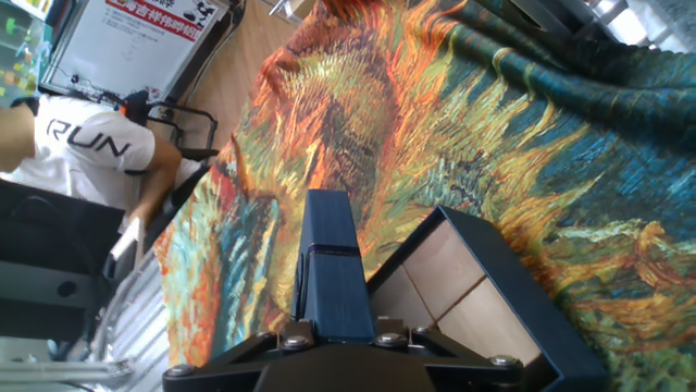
How far does the camera sit from point (39,291) (millimetres)?

1109 mm.

Find the depth of point (240,276). (Unit: millimetres)

700 mm.

For this image, determine the depth of point (232,23). (Unit: millimetres)

3053 mm.

Camera distance of point (280,276) (millimetres)?

632 mm.

From this vantage point, how far off is point (220,248) (millimetres)?

759 mm.

What's the camera's distance to point (481,87) (millimetres)?

462 mm.

Q: distance between point (240,276) and point (481,87) (millimetres)?

426 mm.

How far back from the lens is point (250,302) (millimetres)?

667 mm.

